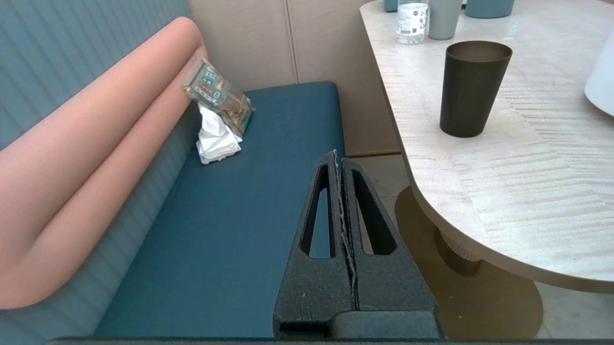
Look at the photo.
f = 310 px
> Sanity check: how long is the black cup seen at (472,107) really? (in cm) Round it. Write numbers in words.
Thirteen centimetres.
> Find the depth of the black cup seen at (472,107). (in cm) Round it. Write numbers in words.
Forty-two centimetres.
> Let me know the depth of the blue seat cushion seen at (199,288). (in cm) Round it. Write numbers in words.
Seventy centimetres.
